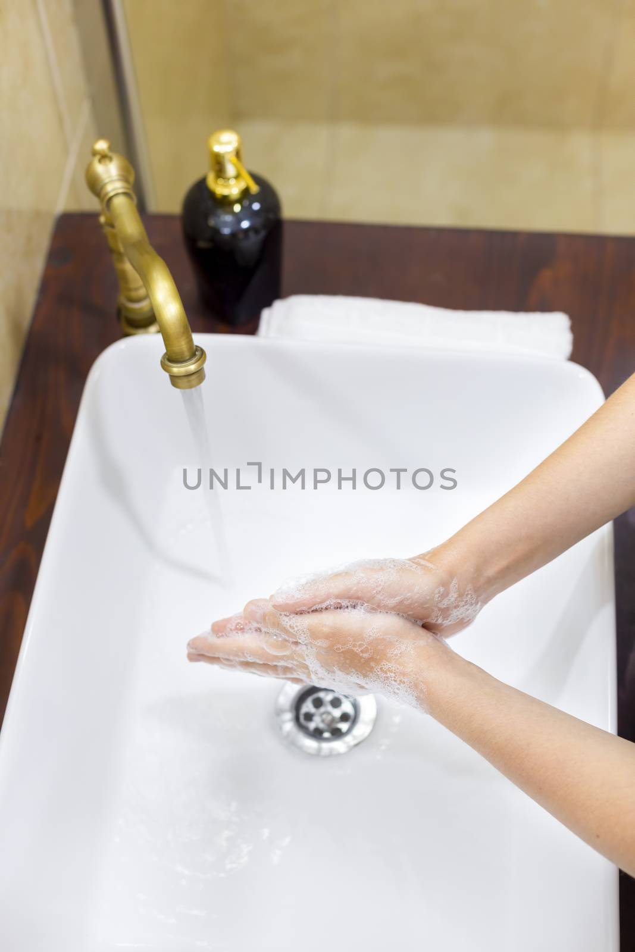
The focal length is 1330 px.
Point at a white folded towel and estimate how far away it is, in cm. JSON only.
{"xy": [415, 326], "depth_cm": 110.9}
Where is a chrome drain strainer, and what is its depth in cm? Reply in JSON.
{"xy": [324, 719], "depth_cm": 100.1}
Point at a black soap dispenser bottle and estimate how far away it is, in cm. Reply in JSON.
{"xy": [233, 234], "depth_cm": 105.2}
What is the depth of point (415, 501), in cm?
110.7
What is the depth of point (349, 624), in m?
0.919
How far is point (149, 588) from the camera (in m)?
1.063
